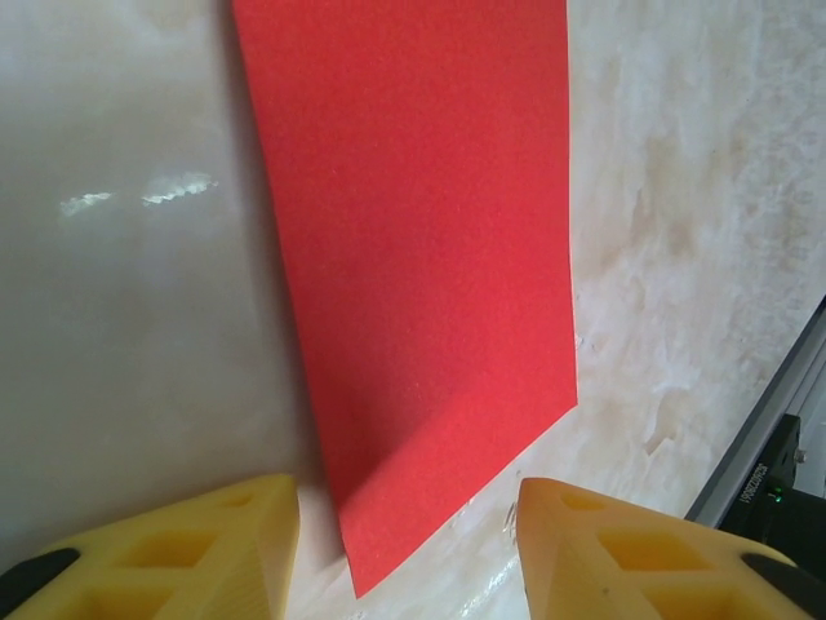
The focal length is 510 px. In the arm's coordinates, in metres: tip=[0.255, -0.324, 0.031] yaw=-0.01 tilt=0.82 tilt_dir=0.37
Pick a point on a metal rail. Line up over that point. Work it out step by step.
Metal rail: pixel (759, 429)
Spot straight below the gripper: (354, 469)
Offset right in the picture ≈ 0.341 m
Offset up in the picture ≈ -0.088 m (as if seen from straight overhead; perspective puts the point's pixel above the landing spot)
Picture right, in the arm's axes = (cos(yaw), sin(yaw)) = (cos(-0.01), sin(-0.01)) = (1.000, -0.010)
Picture up, in the arm's axes = (-sin(yaw), cos(yaw)) = (0.010, 1.000)
Move = offset right × picture right + offset up × picture up = 0.341 × (1.000, -0.010) + (-0.088) × (0.010, 1.000) = (0.340, -0.091) m
Target = tip + move = (0.255, -0.324) + (0.340, -0.091) = (0.595, -0.415) m
Length of the move = √(0.340² + (-0.091)²) = 0.352 m
Lined up before the move (within 0.02 m)? 0.352 ≥ 0.02, so no
